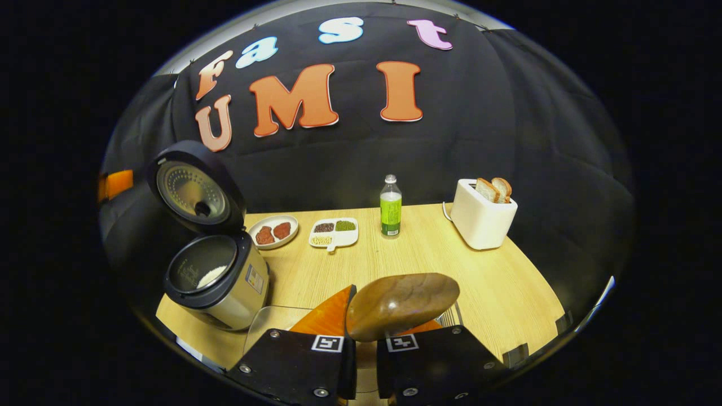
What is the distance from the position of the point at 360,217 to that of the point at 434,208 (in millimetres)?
301

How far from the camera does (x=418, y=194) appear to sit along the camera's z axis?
2.426 feet

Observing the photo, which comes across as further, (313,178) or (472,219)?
(313,178)

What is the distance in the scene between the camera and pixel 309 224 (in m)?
0.660

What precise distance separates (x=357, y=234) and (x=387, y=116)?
0.488 metres

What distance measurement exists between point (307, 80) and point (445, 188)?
75.5 cm

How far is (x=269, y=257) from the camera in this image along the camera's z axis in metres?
0.487

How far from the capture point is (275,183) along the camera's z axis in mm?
733

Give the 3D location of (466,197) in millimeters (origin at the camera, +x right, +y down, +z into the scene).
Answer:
(308, -32, 469)

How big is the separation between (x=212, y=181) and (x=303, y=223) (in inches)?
18.48

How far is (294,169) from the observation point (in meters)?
0.702

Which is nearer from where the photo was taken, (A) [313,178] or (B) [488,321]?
(B) [488,321]

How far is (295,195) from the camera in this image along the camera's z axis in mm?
766

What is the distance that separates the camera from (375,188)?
0.738 meters

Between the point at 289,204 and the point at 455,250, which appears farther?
the point at 289,204

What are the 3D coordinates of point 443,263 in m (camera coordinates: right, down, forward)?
(0.206, 0.164, 0.408)

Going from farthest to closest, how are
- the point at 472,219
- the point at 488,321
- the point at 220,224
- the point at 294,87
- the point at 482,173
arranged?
the point at 482,173, the point at 294,87, the point at 472,219, the point at 220,224, the point at 488,321

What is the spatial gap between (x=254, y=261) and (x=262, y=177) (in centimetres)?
54.8

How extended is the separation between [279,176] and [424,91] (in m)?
0.716

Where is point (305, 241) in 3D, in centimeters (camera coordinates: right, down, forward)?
(-18.5, 12.7, 56.0)

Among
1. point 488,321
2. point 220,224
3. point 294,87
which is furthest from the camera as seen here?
point 294,87

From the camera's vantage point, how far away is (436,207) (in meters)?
0.695

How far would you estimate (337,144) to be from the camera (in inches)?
25.51
